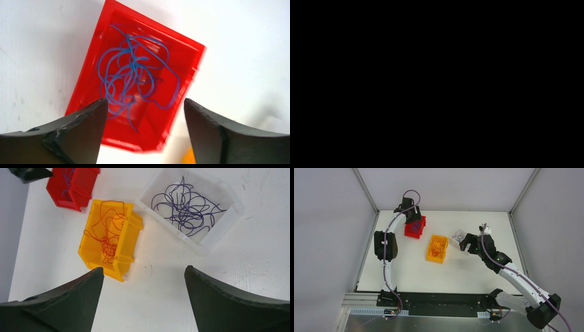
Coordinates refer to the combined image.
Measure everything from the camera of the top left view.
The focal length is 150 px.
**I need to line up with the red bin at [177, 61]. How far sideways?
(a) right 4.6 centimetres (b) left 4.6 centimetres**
a

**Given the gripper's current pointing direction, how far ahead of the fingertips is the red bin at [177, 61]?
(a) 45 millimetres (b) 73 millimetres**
b

